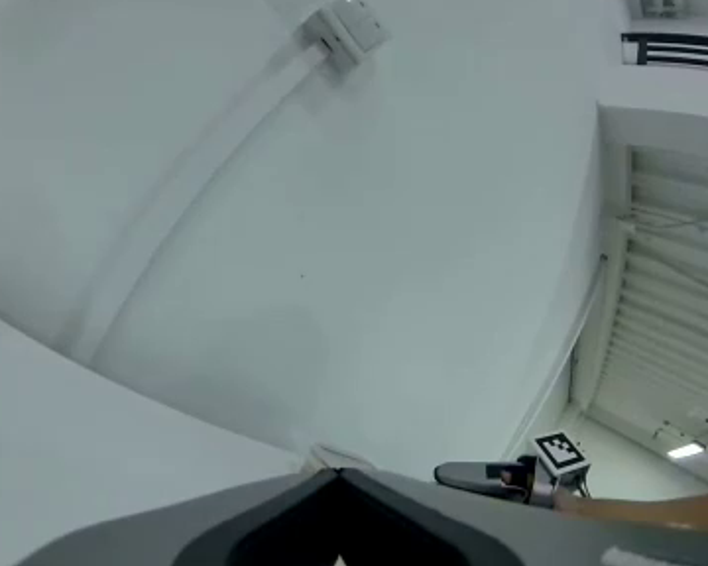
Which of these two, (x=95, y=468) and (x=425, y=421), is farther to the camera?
(x=425, y=421)

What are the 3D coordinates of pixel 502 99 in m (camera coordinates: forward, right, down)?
(0.608, 0.338, -0.432)

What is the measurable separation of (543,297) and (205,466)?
1.27 m

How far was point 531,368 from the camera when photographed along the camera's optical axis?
1.31 m

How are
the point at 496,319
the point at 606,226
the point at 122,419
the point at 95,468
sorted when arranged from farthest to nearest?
the point at 606,226, the point at 496,319, the point at 122,419, the point at 95,468

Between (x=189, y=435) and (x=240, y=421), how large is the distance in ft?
0.52

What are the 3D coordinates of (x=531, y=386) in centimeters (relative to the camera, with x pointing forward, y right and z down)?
(144.6, 99.8, 54.9)

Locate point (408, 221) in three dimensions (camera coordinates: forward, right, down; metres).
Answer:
(0.513, 0.093, -0.108)

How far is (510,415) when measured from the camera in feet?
4.38

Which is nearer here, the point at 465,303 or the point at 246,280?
the point at 246,280

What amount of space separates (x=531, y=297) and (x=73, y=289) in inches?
47.64

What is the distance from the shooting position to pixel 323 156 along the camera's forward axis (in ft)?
1.28

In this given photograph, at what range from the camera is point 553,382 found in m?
1.64

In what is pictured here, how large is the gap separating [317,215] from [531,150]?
2.278 feet

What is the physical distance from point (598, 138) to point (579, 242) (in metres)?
0.54

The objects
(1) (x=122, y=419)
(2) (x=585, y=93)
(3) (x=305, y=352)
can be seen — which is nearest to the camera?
(1) (x=122, y=419)

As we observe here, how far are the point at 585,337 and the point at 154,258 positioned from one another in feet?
12.30

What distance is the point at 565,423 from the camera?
4.39m

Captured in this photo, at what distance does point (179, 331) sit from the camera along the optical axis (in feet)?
1.06

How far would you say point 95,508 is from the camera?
114 mm

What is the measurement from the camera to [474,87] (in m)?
0.54

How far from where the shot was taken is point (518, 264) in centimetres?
83.9

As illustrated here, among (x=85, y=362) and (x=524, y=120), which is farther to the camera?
(x=524, y=120)
